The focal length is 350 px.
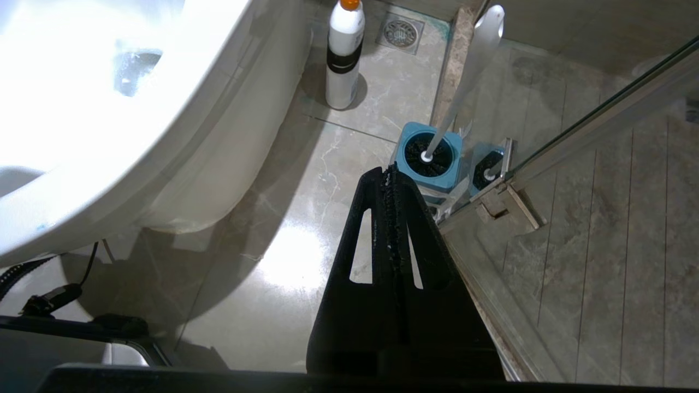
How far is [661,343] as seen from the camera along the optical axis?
2.152 feet

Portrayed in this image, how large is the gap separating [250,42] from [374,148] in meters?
0.41

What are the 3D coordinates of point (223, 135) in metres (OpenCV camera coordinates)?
(-0.194, -0.091, 0.548)

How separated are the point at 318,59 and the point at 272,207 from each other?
35.1cm

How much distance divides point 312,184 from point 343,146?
10.5 cm

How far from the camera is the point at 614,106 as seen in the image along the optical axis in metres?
0.25

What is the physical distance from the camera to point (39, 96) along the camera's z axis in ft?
1.47

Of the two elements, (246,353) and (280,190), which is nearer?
(246,353)

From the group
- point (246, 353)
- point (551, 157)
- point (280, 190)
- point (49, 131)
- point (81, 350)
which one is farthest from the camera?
point (280, 190)

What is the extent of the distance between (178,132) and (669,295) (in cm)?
89.9

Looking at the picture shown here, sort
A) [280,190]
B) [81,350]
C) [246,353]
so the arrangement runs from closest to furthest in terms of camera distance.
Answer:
1. [81,350]
2. [246,353]
3. [280,190]

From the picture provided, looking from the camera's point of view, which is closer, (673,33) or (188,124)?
(188,124)

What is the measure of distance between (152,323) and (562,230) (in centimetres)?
78.9

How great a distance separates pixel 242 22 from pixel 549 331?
0.70 m

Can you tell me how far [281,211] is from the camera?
2.266ft

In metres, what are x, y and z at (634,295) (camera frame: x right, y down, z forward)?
(0.556, 0.197, 0.680)

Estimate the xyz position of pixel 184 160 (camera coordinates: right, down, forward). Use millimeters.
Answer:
(-174, -36, 374)

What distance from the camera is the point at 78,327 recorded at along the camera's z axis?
417 millimetres

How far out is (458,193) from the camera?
1.774ft

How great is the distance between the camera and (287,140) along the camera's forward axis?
0.73 meters

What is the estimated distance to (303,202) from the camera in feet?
2.30

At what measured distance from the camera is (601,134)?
26.8 cm

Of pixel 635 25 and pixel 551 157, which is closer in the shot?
pixel 551 157
